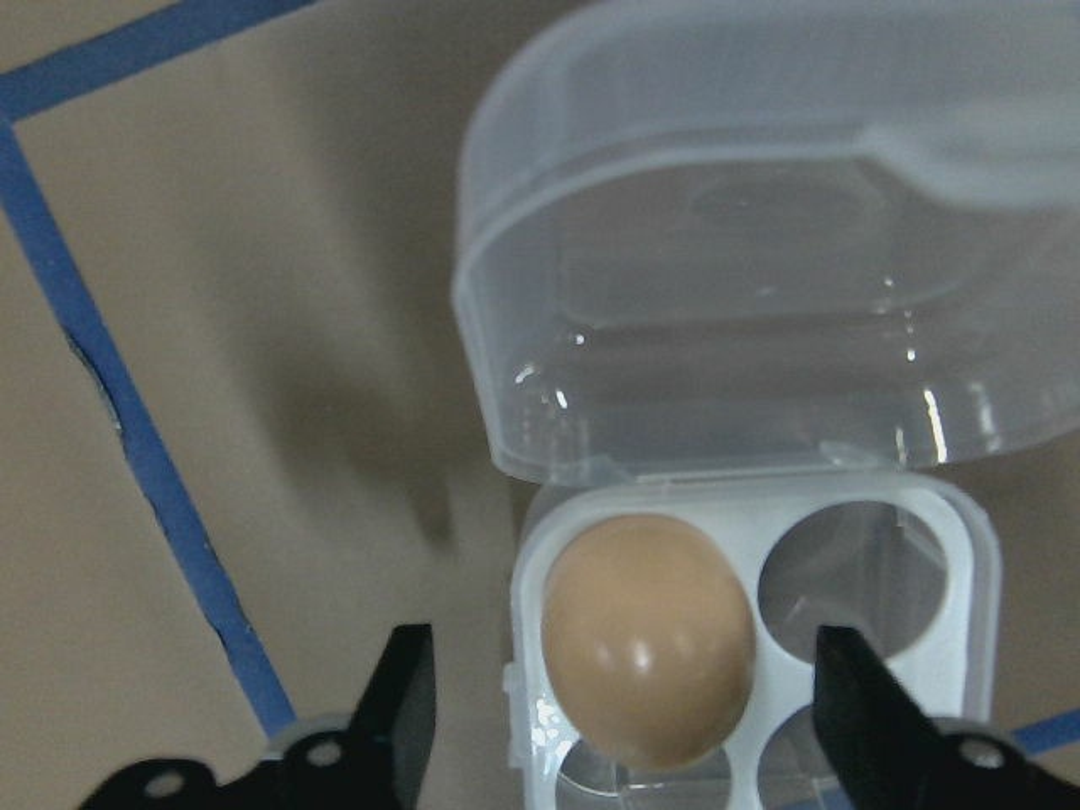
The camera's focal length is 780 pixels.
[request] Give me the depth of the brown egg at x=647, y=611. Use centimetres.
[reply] about 13.7 centimetres
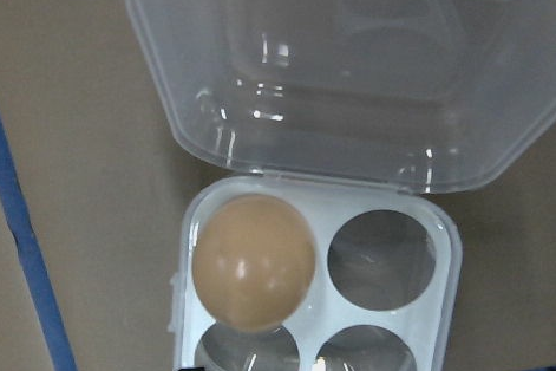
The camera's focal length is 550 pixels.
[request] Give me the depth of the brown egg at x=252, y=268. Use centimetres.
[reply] about 17.1 centimetres
